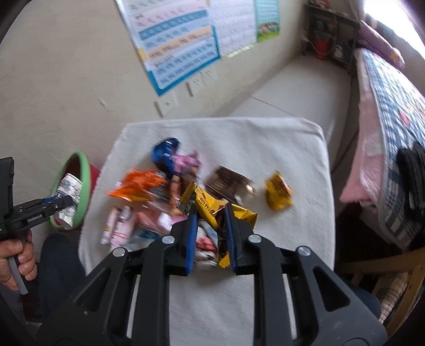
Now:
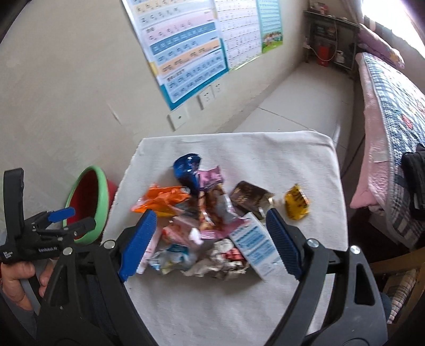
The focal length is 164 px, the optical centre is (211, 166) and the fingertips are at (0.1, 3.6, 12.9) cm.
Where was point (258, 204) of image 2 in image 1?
[235, 191]
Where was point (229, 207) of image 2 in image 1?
[201, 193]
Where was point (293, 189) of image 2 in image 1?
[274, 177]
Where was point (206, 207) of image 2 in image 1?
[180, 193]
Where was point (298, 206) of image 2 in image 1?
[279, 196]
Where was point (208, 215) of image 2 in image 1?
[180, 201]
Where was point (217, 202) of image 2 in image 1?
[190, 188]
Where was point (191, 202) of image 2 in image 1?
[167, 187]
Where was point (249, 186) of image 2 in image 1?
[226, 172]
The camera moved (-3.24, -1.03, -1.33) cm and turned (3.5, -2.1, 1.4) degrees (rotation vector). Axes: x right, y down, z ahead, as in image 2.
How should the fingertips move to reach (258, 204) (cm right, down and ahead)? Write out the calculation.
In image 1: (235, 191)
Lens distortion: too large to triangulate
Depth by eye ≈ 27.8 cm
Right of the camera ≈ 8.4 cm
Down from the camera ≈ 6.7 cm
From the fingertips = (right, down, depth) − fingertips = (8.4, 6.7, 27.8) − (0.1, 3.6, 12.9) = (8.3, 3.1, 14.9) cm
Is that point where the fingertips would close? no
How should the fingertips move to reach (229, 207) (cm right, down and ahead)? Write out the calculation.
In image 1: (201, 193)
Lens distortion: small
With the camera's turn undone = (201, 193) rotated by (-3.5, 2.1, -1.4) degrees = (208, 204)
Shift in x = 208 − 229 = -21 px
Pixels from centre = 208 − 211 = -3 px
Depth = (focal length × move right − pixels from centre × move ahead) ÷ shift = (164 × (-3.24) − (-3) × (-1.33)) ÷ (-21) = (-531.36 − 3.99) ÷ (-21) = -535.35 ÷ (-21) = 25.5 cm
Right of the camera ≈ 2.9 cm
Down from the camera ≈ 6.5 cm
From the fingertips = (right, down, depth) − fingertips = (2.9, 6.5, 25.5) − (0.1, 3.6, 12.9) = (2.8, 2.9, 12.6) cm
Is that point where the fingertips would close? no
